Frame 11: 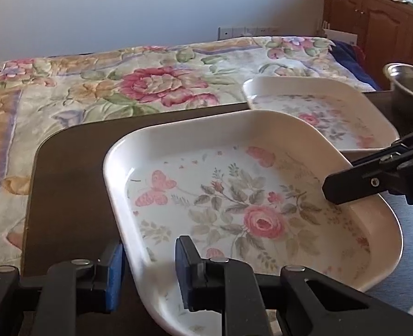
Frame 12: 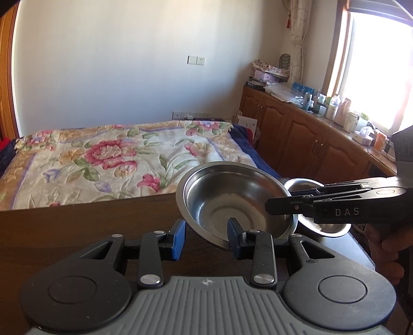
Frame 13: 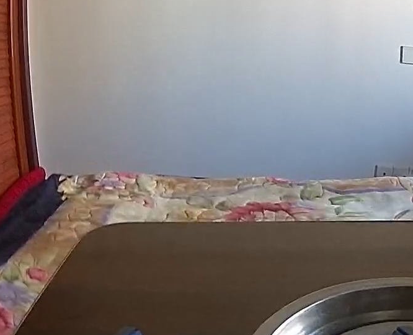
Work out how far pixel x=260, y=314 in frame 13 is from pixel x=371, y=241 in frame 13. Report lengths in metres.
0.172 m

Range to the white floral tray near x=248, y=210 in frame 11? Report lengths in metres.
0.188 m

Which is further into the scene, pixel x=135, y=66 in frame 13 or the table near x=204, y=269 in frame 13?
Pixel x=135, y=66 in frame 13

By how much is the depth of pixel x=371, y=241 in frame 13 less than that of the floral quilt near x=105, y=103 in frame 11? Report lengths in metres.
0.444 m

